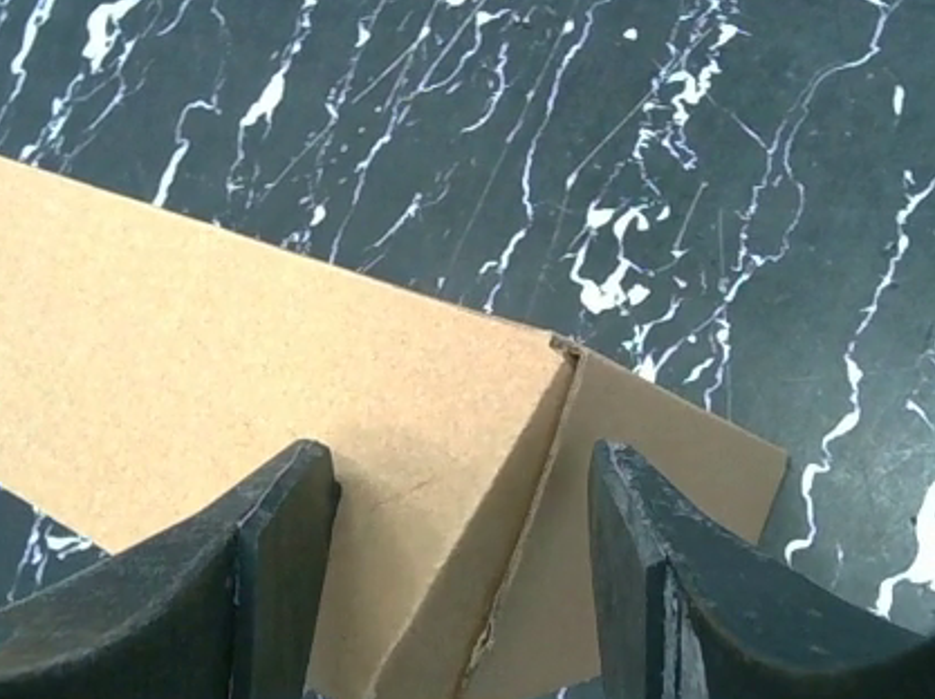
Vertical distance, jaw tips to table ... 18 cm.
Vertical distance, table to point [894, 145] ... 0 cm.
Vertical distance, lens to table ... 32 cm.
